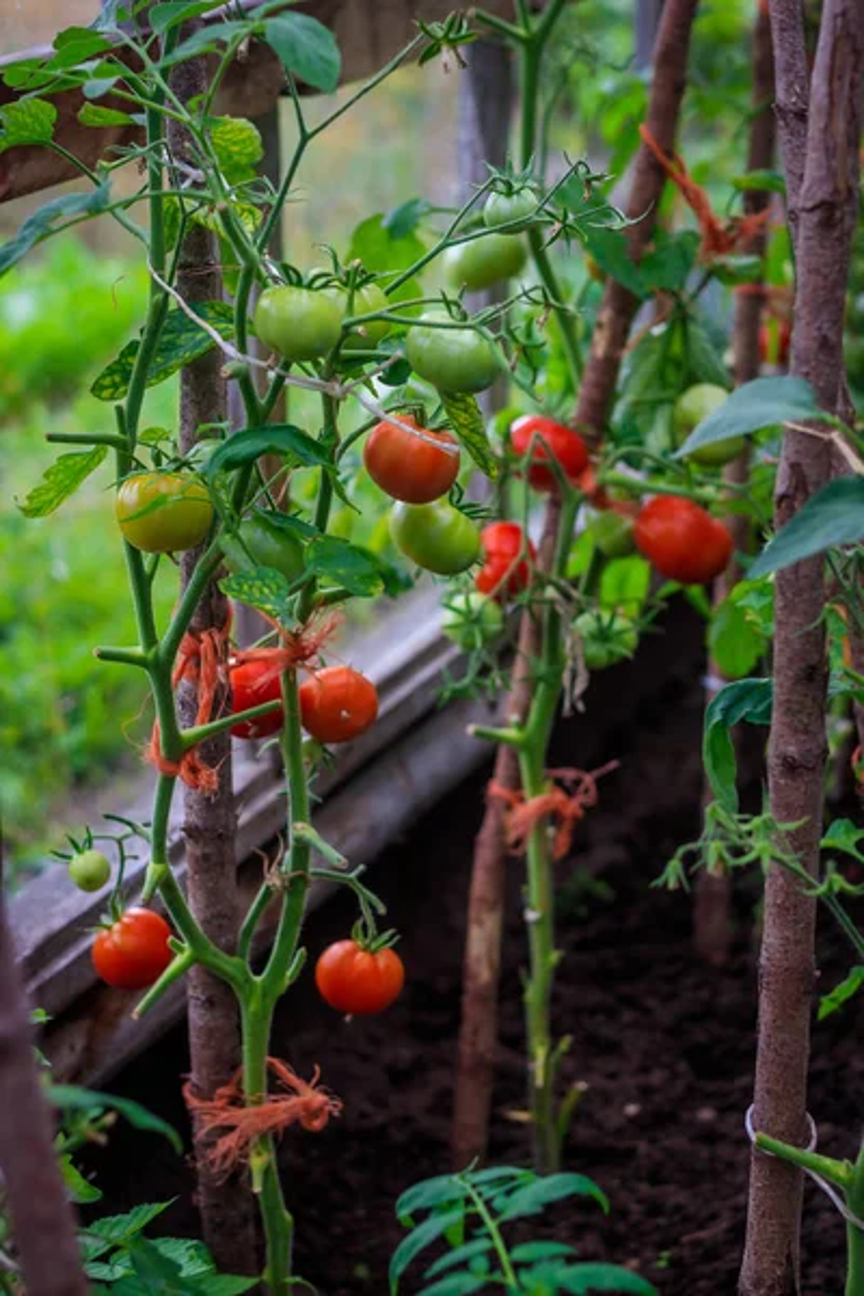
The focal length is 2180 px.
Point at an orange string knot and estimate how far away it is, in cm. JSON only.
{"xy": [258, 1115], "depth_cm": 144.5}
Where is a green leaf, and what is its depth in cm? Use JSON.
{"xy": [757, 411], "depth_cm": 112.1}
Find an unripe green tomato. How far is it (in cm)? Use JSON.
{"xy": [435, 536], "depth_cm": 136.2}
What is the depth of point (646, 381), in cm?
190.2
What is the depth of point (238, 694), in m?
1.427
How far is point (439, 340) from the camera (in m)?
1.244
